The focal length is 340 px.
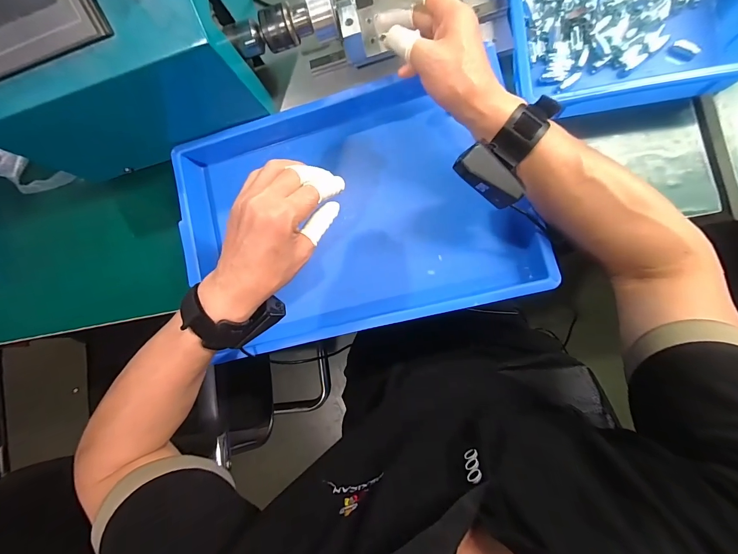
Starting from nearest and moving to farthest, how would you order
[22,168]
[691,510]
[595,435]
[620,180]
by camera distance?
[691,510]
[595,435]
[620,180]
[22,168]

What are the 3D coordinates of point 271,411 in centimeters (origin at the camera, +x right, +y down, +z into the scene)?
(-24.5, 33.7, 84.1)

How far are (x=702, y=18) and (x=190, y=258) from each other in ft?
2.225

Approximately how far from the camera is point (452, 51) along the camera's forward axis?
1.001 feet

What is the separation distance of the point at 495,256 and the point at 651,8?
0.315m

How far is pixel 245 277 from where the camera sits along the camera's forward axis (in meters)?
0.296

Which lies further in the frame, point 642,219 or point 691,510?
point 642,219

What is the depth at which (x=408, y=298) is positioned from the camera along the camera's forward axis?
1.394 ft

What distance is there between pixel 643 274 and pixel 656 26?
0.294 meters

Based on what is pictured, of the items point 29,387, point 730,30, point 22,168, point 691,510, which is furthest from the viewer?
point 29,387

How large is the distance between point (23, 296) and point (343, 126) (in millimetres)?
611

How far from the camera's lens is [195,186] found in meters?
0.462

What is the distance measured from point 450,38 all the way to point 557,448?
360mm

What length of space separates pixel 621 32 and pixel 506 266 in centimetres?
29.0

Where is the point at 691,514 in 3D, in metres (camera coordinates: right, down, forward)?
(0.176, 0.130, 0.183)

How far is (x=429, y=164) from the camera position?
1.387ft

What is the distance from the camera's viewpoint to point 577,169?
304mm

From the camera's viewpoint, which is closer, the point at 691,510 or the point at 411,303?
the point at 691,510

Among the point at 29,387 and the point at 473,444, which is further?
the point at 29,387

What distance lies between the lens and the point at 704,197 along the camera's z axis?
14.78 inches

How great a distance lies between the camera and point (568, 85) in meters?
0.396

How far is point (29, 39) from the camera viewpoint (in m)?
0.302

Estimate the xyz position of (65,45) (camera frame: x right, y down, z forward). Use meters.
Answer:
(-0.276, -0.210, 0.305)
